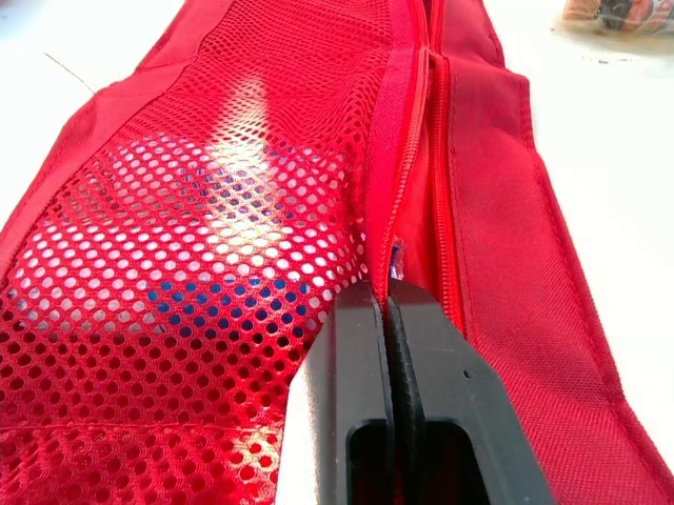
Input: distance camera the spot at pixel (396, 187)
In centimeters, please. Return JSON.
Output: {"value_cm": 10.9}
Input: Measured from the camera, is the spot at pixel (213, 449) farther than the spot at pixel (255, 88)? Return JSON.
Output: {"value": false}
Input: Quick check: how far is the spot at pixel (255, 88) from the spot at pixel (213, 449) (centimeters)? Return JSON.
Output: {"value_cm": 12.4}
